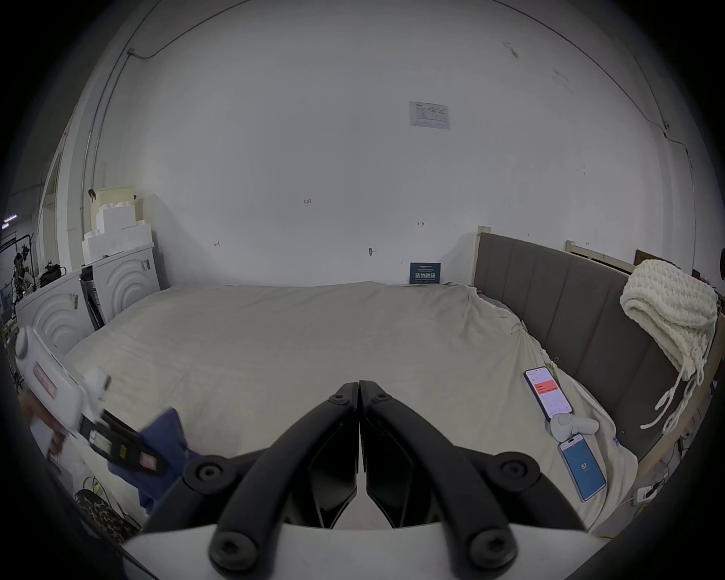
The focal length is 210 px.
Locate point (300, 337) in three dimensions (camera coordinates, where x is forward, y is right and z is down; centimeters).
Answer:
(64.8, -19.7, 14.7)

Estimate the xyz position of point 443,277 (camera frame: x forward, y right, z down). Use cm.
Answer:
(119.0, 46.6, -7.4)

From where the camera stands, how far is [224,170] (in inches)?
39.59

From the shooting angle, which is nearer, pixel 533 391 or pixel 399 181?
pixel 533 391

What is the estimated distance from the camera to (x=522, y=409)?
334mm

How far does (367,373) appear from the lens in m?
0.497

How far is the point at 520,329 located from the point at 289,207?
1210 millimetres

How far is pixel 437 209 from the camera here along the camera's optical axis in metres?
1.066

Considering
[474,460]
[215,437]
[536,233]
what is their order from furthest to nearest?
[536,233], [215,437], [474,460]

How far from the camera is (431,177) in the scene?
101.2cm

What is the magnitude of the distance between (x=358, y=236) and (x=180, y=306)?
102.2 centimetres

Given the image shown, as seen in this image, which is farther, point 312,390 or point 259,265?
point 259,265

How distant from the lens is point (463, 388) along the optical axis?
0.422 m

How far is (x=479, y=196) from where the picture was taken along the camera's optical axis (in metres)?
1.025

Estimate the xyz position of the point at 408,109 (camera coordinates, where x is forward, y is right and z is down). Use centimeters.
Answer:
(88.2, 24.9, -99.1)

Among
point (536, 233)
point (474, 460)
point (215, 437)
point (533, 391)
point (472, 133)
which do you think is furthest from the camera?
point (536, 233)

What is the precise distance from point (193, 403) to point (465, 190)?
142.8 cm

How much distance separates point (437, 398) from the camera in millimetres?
407

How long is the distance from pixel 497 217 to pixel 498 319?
28.59 inches

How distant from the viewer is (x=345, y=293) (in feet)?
3.359

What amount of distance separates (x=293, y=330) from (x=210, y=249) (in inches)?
39.46

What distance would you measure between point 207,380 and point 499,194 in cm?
155.0

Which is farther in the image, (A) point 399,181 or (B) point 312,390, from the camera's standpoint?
(A) point 399,181
